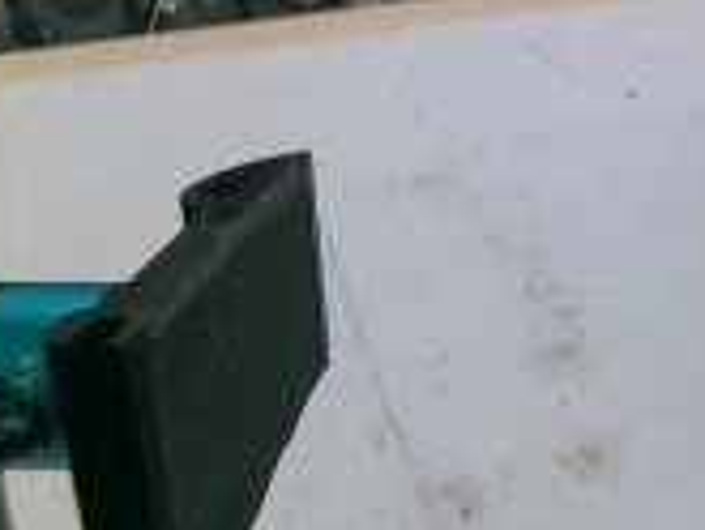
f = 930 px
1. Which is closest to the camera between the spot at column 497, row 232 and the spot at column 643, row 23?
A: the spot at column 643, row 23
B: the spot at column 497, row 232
B
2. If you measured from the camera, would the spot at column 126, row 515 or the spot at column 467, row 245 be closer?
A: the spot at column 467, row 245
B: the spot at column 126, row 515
B
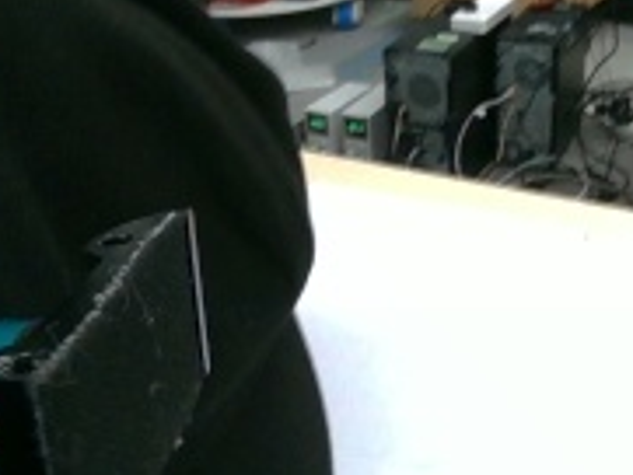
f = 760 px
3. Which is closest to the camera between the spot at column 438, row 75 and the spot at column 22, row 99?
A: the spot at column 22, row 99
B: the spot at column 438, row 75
A
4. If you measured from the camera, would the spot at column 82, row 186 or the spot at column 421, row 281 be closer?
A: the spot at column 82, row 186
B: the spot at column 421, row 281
A
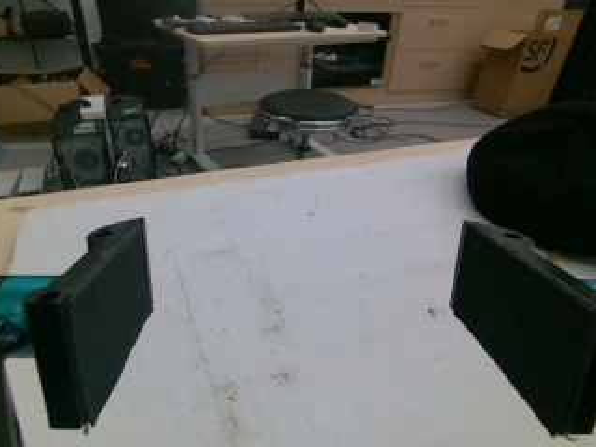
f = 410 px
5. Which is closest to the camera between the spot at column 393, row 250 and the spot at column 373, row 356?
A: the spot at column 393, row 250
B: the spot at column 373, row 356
B
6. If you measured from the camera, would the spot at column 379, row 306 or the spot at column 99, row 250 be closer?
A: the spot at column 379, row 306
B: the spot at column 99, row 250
B
